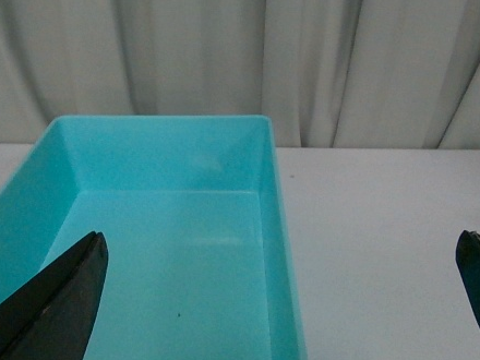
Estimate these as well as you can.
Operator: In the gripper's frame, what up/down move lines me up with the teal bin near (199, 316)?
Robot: down: 24.8 centimetres
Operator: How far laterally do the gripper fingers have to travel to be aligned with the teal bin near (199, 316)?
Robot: left: 4.1 centimetres
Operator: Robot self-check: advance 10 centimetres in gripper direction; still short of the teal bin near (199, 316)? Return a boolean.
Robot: true
